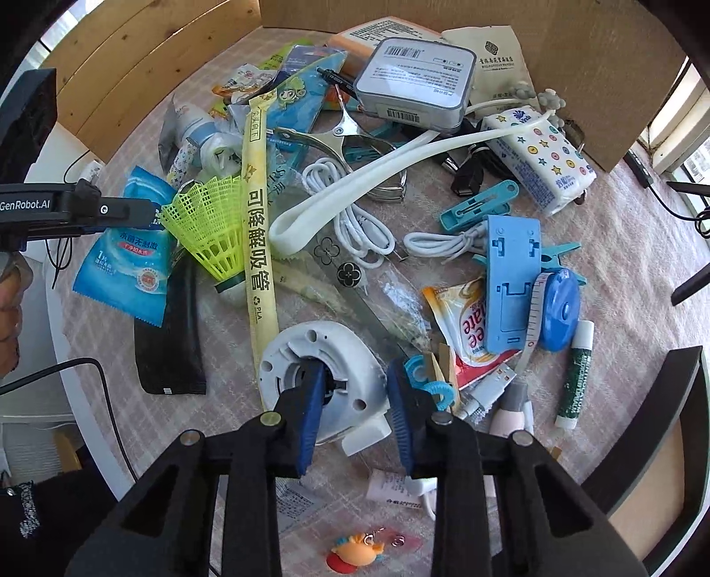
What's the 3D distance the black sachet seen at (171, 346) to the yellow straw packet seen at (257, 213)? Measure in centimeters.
roughly 11.8 centimeters
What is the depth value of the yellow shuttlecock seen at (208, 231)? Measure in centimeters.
roughly 13.8 centimeters
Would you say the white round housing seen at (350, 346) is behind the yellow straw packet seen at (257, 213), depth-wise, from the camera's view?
nope
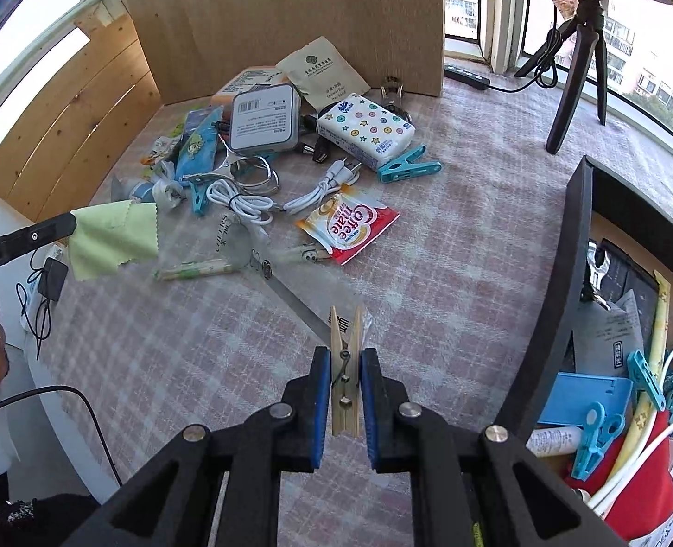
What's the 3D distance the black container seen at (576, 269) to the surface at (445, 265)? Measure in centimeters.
roughly 9.7 centimeters
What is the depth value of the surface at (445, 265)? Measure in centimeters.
roughly 19.8 centimeters
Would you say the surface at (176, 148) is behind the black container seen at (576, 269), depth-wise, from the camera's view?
yep
